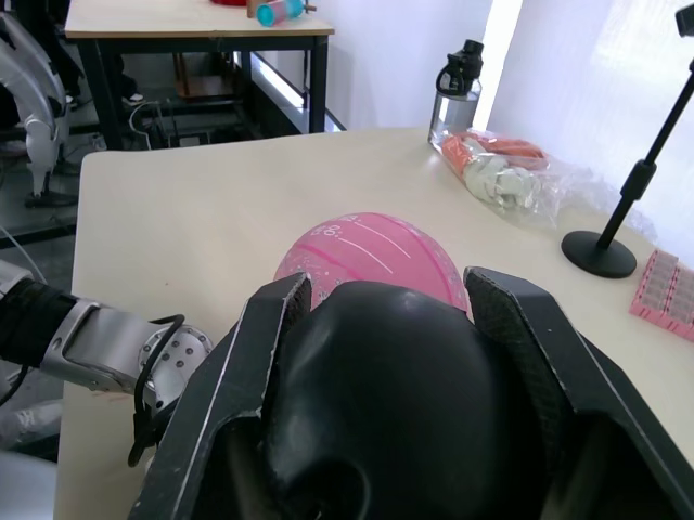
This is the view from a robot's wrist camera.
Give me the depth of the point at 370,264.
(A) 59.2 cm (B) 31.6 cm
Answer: B
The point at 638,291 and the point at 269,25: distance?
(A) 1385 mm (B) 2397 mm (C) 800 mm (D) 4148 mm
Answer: A
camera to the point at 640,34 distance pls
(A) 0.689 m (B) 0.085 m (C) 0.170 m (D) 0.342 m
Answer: A
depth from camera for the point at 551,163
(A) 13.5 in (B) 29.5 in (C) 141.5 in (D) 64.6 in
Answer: B
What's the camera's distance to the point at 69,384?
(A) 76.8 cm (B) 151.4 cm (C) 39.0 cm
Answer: C
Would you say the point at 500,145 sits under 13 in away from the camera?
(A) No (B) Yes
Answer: A
